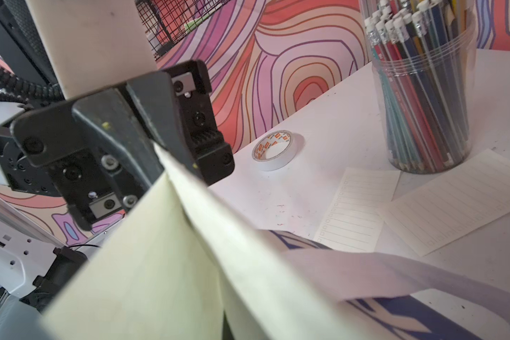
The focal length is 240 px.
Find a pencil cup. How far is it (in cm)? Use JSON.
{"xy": [425, 84], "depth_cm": 24.4}
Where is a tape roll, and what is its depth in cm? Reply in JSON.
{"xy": [281, 147], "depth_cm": 50.6}
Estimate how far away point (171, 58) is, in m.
0.54
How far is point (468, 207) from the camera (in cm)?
25.7
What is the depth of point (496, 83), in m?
0.34
